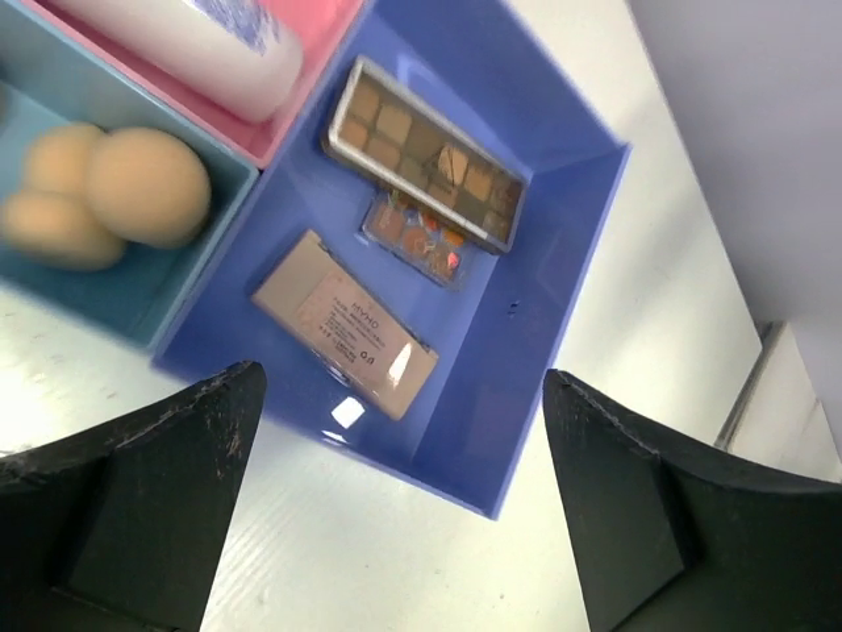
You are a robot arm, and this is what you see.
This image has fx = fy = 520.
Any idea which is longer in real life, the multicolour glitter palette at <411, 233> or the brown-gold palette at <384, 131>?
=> the brown-gold palette
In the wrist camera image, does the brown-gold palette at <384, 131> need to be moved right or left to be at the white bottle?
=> left
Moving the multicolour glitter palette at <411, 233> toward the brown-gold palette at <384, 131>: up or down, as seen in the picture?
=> up
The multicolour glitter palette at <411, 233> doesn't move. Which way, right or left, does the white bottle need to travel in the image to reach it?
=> right
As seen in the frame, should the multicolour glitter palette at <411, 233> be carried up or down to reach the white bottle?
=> up
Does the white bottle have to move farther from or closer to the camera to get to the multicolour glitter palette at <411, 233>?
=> farther
